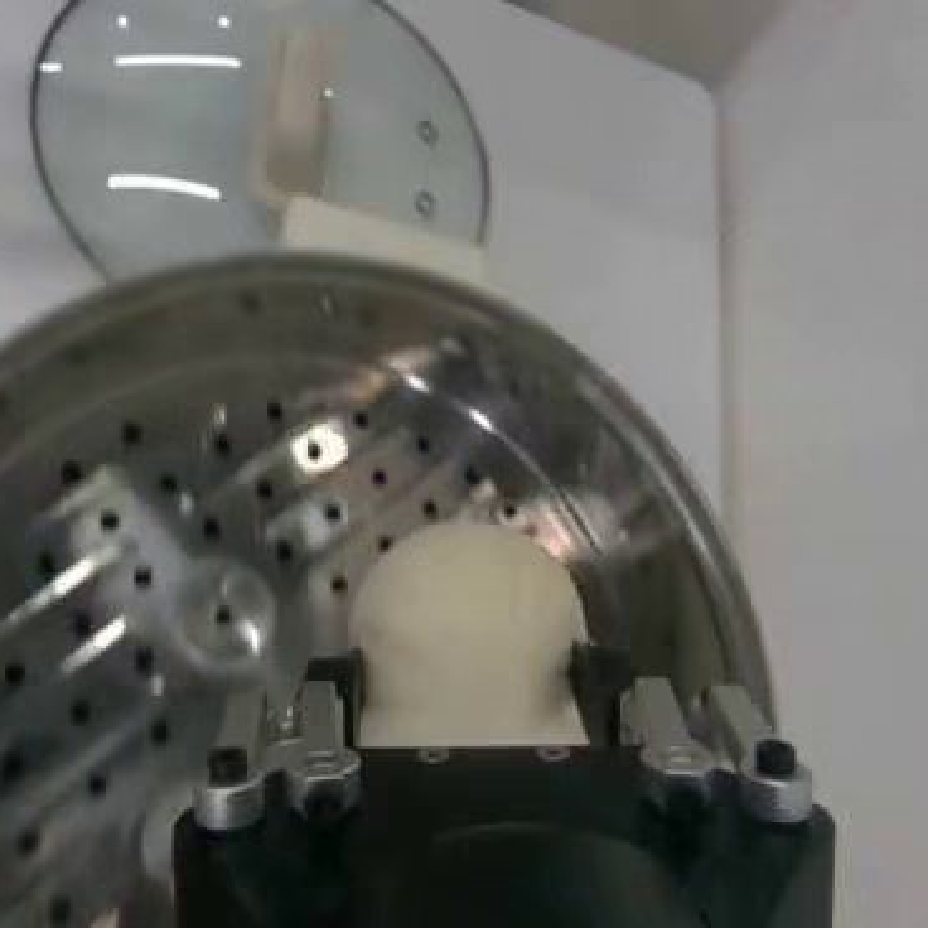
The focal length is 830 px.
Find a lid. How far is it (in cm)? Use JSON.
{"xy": [167, 76], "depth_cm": 51.0}
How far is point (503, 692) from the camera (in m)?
0.22
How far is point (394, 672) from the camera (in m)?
0.23
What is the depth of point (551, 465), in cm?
33.4
